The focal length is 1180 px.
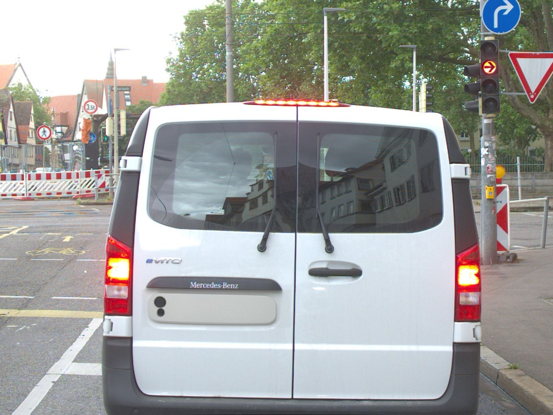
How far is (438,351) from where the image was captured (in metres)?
5.48

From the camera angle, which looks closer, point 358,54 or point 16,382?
point 16,382

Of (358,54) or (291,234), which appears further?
(358,54)

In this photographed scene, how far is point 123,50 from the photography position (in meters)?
40.1

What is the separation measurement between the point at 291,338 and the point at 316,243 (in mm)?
451

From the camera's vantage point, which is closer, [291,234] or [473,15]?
[291,234]

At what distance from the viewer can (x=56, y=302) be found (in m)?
13.0

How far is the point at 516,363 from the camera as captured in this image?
907 centimetres

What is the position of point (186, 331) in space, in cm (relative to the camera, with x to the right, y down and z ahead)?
(-41, 56, 543)

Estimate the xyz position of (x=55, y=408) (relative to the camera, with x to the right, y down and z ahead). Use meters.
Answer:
(-1.44, 1.30, 7.72)

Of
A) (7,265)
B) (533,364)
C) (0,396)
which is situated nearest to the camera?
(0,396)

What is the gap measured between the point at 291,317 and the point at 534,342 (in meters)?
5.08

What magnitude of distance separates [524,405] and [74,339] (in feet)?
14.4

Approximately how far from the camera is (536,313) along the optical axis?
12118 millimetres

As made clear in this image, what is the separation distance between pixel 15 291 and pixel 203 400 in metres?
8.97

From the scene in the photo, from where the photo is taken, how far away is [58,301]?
13.2 m

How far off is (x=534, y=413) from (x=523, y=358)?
1635 mm

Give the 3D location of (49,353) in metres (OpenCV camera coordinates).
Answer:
(-1.88, 1.20, 9.81)

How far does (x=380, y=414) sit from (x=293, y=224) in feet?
3.14

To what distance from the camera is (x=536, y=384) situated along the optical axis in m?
8.33

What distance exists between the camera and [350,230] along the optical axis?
5.55 meters

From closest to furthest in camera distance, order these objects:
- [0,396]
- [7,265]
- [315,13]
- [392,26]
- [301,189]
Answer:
[301,189], [0,396], [7,265], [392,26], [315,13]

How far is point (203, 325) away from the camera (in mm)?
5411
